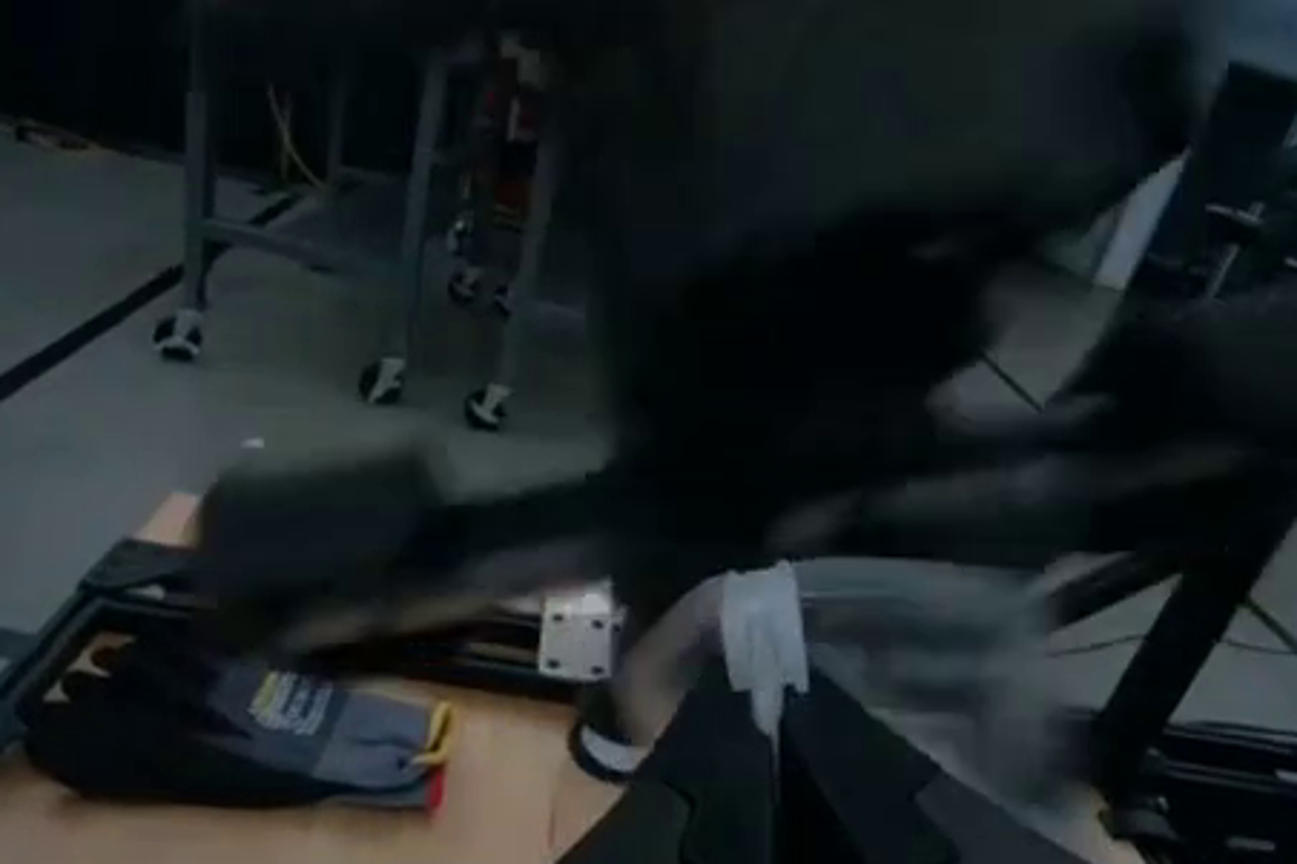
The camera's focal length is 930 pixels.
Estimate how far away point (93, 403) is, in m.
2.35
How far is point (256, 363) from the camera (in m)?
2.78
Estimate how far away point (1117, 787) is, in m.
0.70
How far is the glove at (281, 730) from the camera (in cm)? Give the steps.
Real size ≈ 22.1 cm
Edge pixels: (34, 715), (446, 740)
Size in the image = √((446 − 34)² + (740 − 715)²) = 413 px
Distance = focal length × real size ÷ size in the image = 930 × 22.1 ÷ 413 = 49.8 cm
